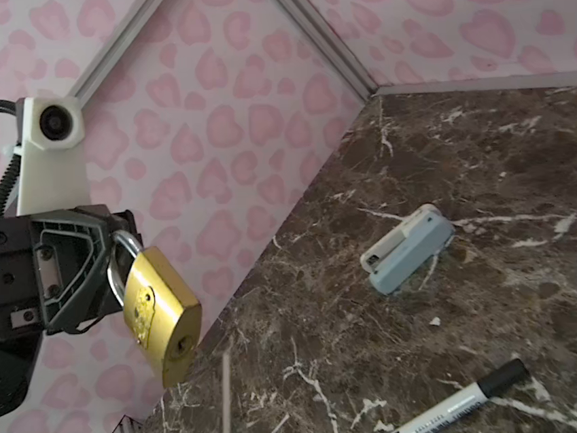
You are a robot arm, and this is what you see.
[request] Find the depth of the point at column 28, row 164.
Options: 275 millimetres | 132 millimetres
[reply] 275 millimetres
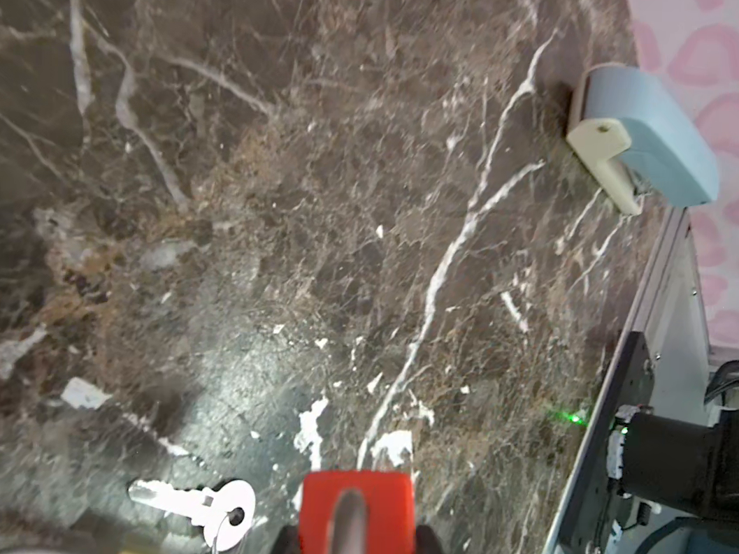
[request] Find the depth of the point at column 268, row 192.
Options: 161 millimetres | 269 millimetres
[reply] 161 millimetres
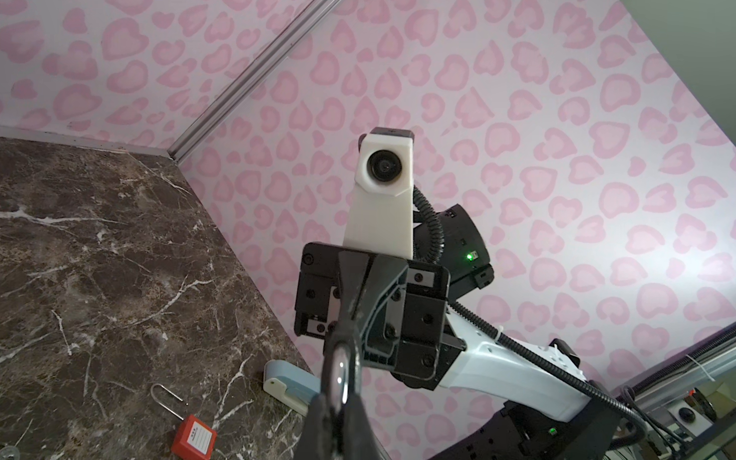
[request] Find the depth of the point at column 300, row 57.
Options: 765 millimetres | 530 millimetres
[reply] 765 millimetres
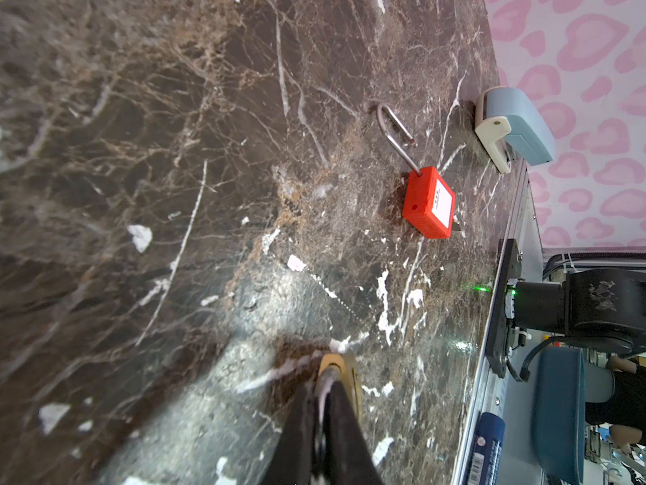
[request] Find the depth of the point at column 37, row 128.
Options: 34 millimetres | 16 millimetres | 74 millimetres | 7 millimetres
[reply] 74 millimetres
